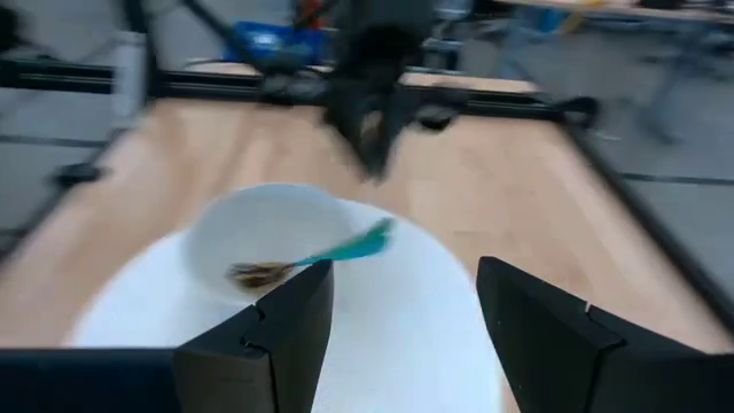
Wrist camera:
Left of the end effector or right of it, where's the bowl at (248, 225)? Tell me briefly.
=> Left, I think.
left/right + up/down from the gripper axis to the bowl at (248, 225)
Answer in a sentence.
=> The gripper should go 13.0 cm left and 8.8 cm down.
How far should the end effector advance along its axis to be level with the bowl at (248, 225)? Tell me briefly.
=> 23.9 cm along the approach axis.
